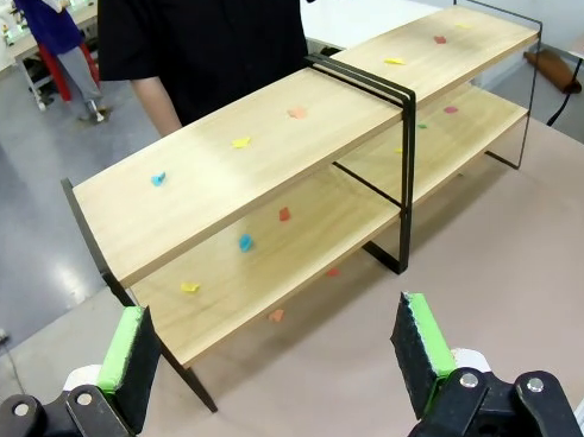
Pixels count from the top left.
Query: Is the black shirt seen at (209, 0) less than 10 inches out from the lens?
Result: No.
Query: Tell me the distance from the camera to the point at (437, 270). Round it.
Result: 30 inches.
Query: The point at (482, 108) — depth? Round it.
Result: 32 inches.
Query: Which is more close to camera, the point at (23, 49) or the point at (368, 137)?
Result: The point at (368, 137).
Query: What's the depth to the point at (307, 247)? Round it.
Result: 25 inches.
Query: For this image, determine the depth of the point at (36, 182). Round it.
Result: 101 inches.
